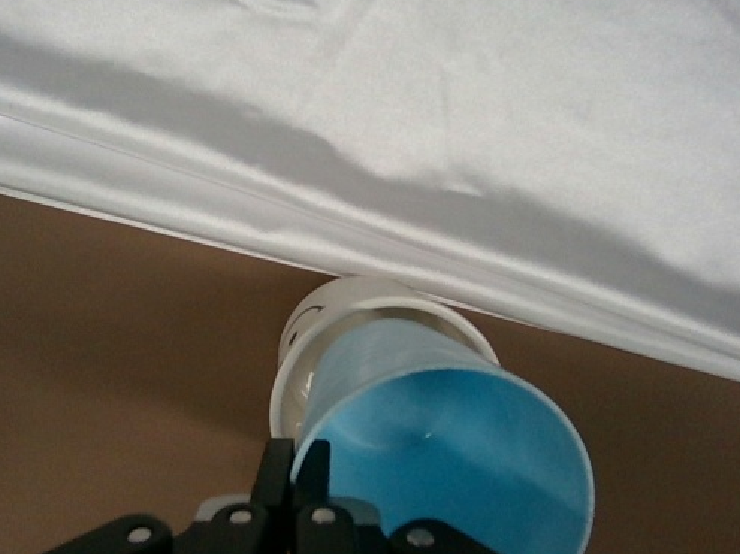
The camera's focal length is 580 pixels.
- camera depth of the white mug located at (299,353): 21 cm
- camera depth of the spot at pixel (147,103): 27 cm
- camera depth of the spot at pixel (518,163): 30 cm
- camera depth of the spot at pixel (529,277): 31 cm
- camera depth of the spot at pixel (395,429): 22 cm
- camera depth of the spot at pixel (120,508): 30 cm
